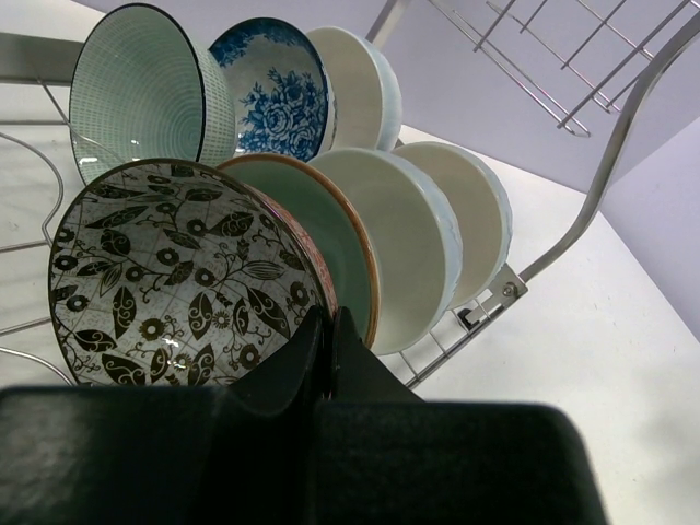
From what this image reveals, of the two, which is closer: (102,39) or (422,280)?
(422,280)

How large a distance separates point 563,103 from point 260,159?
0.661 m

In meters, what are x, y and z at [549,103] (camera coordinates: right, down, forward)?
(0.322, -0.259, 0.678)

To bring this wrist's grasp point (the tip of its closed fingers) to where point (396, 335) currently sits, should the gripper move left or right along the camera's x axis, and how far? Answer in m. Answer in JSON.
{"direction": "right", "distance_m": 0.033}

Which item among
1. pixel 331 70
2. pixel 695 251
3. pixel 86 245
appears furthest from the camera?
pixel 695 251

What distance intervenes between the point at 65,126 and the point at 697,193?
3.194 ft

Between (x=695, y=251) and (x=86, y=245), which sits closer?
(x=86, y=245)

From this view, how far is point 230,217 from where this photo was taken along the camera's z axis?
0.170m

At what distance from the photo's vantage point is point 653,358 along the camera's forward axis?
0.589 m

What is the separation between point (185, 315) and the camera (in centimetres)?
18.6

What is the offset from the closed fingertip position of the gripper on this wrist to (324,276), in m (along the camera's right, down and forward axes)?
(-0.002, -0.014, 0.000)

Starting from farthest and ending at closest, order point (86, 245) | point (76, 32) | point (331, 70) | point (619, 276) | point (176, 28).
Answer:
point (619, 276) > point (76, 32) > point (331, 70) > point (176, 28) > point (86, 245)

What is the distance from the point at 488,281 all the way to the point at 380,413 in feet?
0.907

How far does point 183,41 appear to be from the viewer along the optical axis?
23.7 cm

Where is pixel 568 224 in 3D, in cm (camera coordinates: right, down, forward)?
(38.0, -7.0, 73.6)

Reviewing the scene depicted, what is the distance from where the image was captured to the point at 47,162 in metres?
0.287

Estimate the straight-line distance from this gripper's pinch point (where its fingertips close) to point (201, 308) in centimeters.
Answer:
6.9

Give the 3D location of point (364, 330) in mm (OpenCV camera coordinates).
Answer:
(7, 27, 180)

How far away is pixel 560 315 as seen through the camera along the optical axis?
1.736 ft

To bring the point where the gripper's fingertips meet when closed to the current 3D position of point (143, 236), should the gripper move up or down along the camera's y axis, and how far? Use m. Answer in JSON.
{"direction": "up", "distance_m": 0.029}

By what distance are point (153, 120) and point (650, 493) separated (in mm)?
539

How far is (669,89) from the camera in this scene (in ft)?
2.342

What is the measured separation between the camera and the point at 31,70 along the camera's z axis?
11.97 inches

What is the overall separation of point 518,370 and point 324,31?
0.350 m

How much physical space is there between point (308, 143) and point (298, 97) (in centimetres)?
3.7

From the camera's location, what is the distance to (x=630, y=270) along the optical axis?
75.3 centimetres
